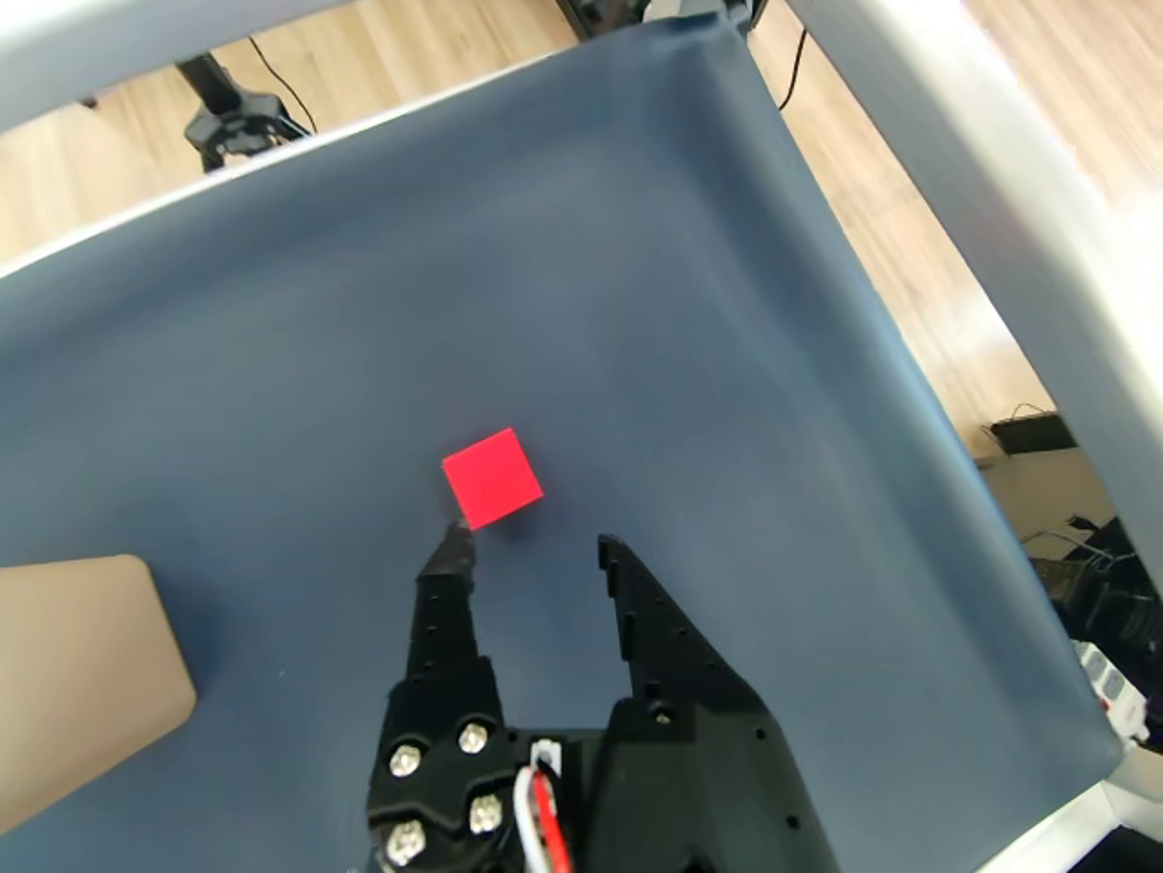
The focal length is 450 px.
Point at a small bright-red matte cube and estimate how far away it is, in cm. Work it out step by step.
Pixel: (495, 482)
Edges: (474, 443), (508, 514)
Apparent span = sqrt((508 - 474)**2 + (514 - 443)**2) = 79 px
Physical span ~ 2.9 cm
Depth = focal length * physical span / apparent span = 450 * 2.9 / 79 = 16.5 cm
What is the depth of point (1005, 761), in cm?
18.5
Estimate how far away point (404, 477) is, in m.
0.190
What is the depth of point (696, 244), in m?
0.202
